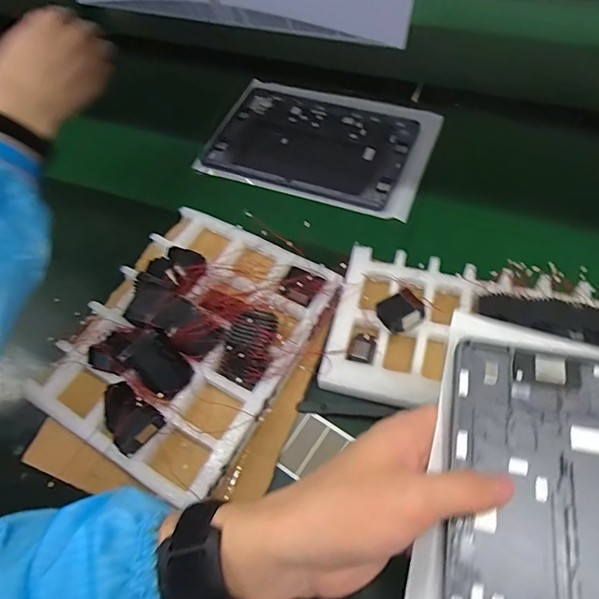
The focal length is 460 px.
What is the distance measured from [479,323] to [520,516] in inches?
4.47

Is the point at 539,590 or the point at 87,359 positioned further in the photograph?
the point at 87,359

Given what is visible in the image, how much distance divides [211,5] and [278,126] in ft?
0.550

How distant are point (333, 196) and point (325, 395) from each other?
0.254m

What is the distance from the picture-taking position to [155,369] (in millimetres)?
408

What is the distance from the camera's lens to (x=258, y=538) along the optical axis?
218mm

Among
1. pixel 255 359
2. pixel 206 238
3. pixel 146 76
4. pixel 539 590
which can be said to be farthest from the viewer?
pixel 146 76

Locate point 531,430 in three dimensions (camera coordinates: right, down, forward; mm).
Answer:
(131, 74, 261)

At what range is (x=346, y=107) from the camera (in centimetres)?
66.6

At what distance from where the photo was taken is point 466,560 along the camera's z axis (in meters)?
0.233

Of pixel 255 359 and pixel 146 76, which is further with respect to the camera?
pixel 146 76

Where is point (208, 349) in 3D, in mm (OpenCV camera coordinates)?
(-84, 45, 421)

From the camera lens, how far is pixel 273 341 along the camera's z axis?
16.40 inches

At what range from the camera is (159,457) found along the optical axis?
39.0 centimetres

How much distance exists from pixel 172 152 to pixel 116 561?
0.655m

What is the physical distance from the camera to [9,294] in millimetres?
342

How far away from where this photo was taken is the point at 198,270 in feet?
1.539

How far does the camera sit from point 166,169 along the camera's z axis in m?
0.760

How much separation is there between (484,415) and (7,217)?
34.8 centimetres

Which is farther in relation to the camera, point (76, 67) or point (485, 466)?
point (76, 67)

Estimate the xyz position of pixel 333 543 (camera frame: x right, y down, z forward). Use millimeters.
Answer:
(16, 114, 215)

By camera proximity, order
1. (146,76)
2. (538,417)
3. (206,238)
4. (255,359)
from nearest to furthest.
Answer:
(538,417) → (255,359) → (206,238) → (146,76)

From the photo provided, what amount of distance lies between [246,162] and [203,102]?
0.211 meters
